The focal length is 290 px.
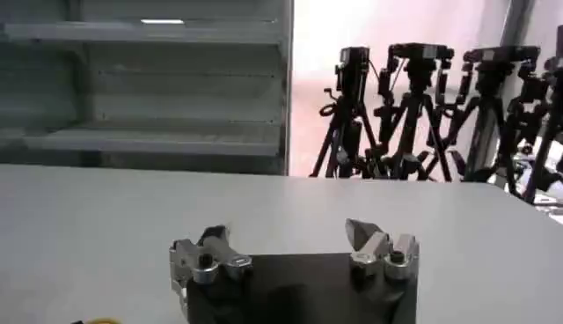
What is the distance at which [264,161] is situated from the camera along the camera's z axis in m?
1.355

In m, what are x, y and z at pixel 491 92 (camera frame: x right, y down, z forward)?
(0.772, -0.279, 1.078)

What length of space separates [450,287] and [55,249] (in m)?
0.420

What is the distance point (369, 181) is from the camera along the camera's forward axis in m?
0.540

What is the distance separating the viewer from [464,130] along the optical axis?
1294 mm

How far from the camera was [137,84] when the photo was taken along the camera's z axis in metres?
1.304

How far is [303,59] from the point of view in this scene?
1329 mm

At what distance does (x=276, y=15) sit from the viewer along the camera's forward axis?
4.028ft

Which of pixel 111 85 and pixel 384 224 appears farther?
pixel 111 85

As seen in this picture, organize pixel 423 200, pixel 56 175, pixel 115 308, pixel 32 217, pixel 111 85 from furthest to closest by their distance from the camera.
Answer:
1. pixel 111 85
2. pixel 56 175
3. pixel 423 200
4. pixel 32 217
5. pixel 115 308

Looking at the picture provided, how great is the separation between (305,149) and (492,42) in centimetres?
108.8

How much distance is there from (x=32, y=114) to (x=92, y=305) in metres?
1.157

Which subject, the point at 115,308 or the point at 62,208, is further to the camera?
the point at 62,208

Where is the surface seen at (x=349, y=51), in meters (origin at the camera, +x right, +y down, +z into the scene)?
(0.220, -0.393, 0.986)

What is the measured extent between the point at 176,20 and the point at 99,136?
1.907 feet

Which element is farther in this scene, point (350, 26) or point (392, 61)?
point (350, 26)

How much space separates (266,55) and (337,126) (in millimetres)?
456

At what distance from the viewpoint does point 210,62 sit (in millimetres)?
1263

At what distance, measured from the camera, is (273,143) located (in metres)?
1.023

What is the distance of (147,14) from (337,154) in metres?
1.004

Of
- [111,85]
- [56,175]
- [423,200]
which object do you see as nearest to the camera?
[423,200]

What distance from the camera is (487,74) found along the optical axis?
3.486 feet

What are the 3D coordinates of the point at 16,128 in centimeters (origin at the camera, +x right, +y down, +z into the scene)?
(-93.6, -13.7, 100.4)
